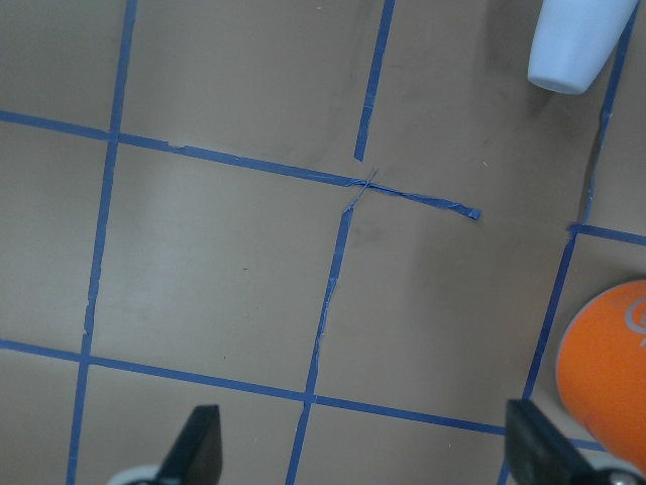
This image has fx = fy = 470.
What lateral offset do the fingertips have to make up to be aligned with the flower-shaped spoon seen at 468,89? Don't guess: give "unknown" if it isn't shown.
unknown

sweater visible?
nope

Work out how much the end effector should move sideways and vertically to point at the cup seen at 575,45. Don't guess: give "unknown" if it isn't shown.
8.1 inches right and 8.1 inches up

